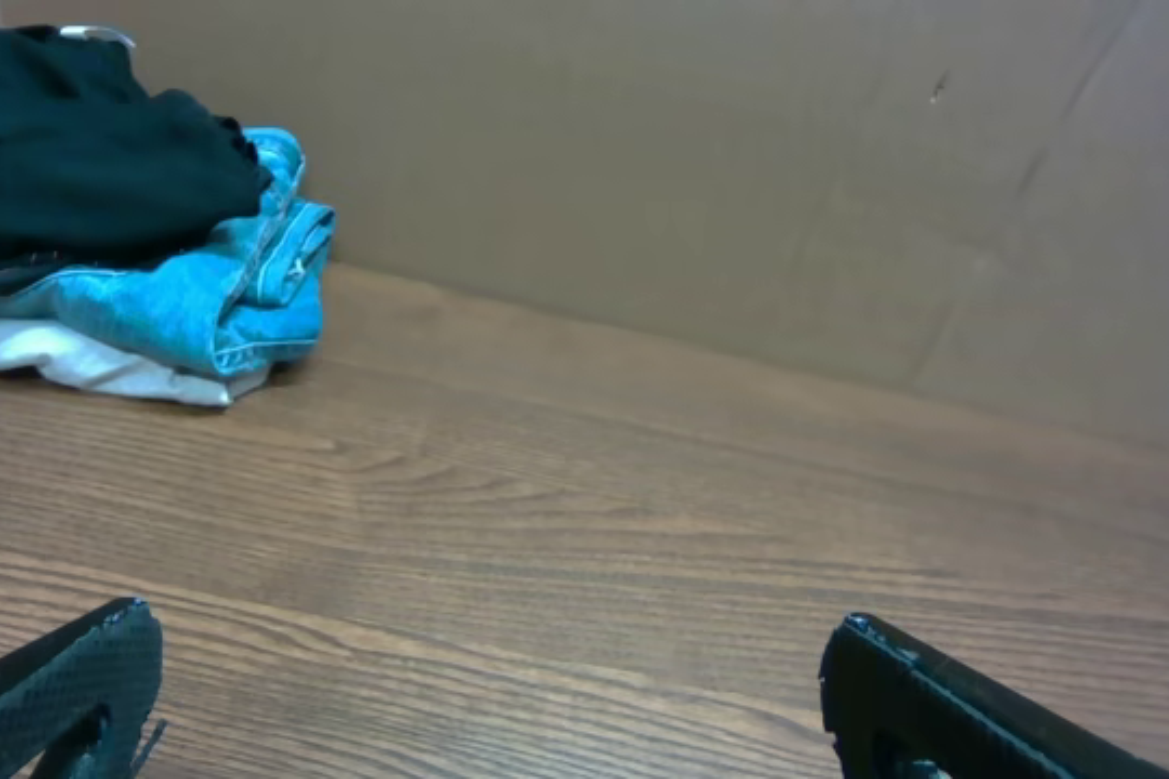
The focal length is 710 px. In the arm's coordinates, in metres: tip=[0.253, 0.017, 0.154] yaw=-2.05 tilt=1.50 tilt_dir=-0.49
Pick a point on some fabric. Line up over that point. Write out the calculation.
Fabric: pixel (42, 163)
Spot straight below the gripper: below the picture
Error right in the picture ~ -0.223 m
Error up in the picture ~ 0.292 m
Picture right, in the arm's axes = (cos(yaw), sin(yaw)) = (cos(-2.05), sin(-2.05)) = (-0.461, -0.887)
Picture up, in the arm's axes = (-sin(yaw), cos(yaw)) = (0.887, -0.461)
Move = error right * picture right + error up * picture up = -0.223 * (-0.461, -0.887) + 0.292 * (0.887, -0.461) = (0.362, 0.063) m
Goal = tip + move = (0.253, 0.017) + (0.362, 0.063) = (0.615, 0.080) m
Length of the move = sqrt(0.362**2 + 0.063**2) = 0.367 m
Already lined up (within 0.02 m)? 0.367 >= 0.02, so no
